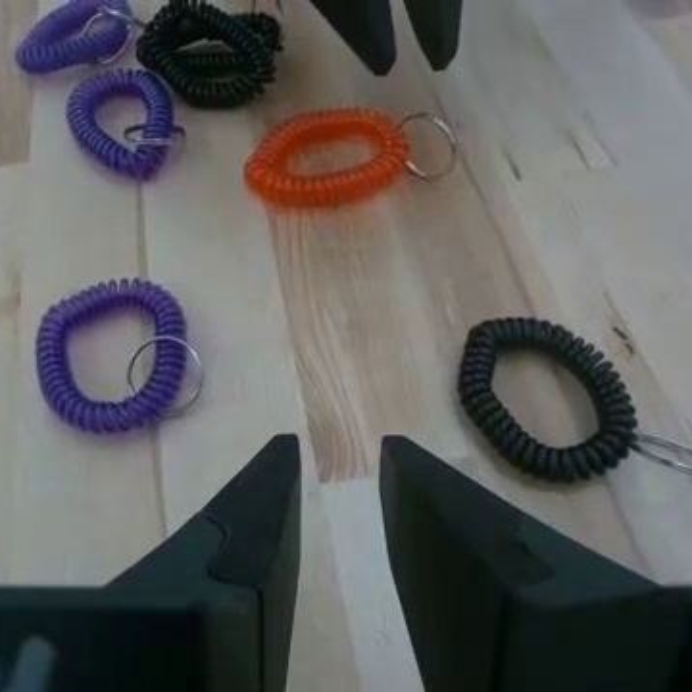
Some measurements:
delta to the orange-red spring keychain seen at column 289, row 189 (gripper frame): Left 1 cm, up 3 cm and forward 13 cm.
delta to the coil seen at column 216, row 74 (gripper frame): Left 4 cm, up 7 cm and forward 19 cm.
